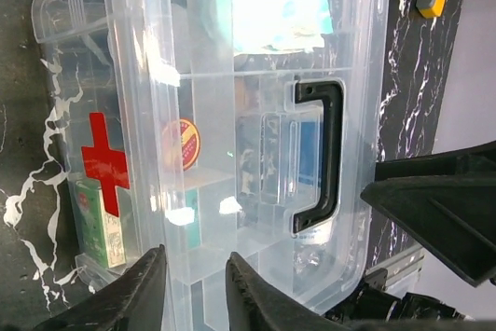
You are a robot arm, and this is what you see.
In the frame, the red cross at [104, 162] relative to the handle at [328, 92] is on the left.
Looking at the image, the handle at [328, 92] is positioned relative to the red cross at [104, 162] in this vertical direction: up.
